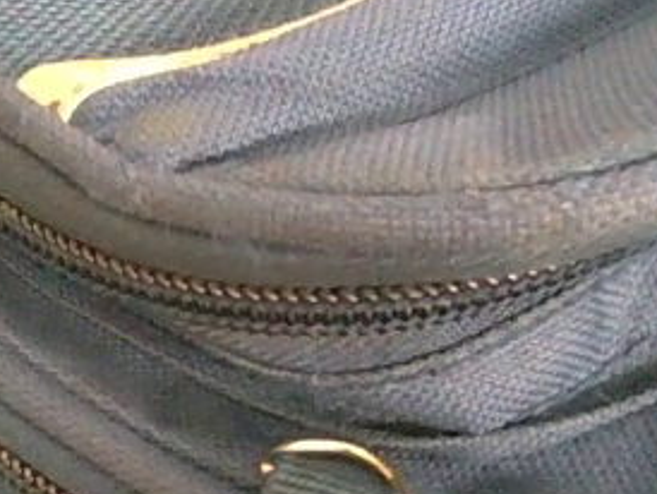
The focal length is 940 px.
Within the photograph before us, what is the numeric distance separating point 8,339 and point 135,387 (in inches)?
0.56

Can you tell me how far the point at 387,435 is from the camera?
0.297ft

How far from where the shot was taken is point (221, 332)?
0.09 meters

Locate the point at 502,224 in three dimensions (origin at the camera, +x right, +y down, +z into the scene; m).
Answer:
(0.014, -0.002, 0.081)

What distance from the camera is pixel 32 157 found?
8.5cm

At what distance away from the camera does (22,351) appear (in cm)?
9.0

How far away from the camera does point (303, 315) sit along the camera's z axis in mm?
84

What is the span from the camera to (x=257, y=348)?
3.37 inches

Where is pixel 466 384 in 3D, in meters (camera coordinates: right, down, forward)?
(0.013, 0.013, 0.090)

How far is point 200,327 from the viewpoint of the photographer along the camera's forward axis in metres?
0.09

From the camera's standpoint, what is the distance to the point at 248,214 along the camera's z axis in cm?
8.0

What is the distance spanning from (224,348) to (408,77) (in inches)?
1.26

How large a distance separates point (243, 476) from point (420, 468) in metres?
0.02

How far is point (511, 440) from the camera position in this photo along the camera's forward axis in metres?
0.10

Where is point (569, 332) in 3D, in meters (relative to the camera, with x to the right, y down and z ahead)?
(0.023, 0.008, 0.094)
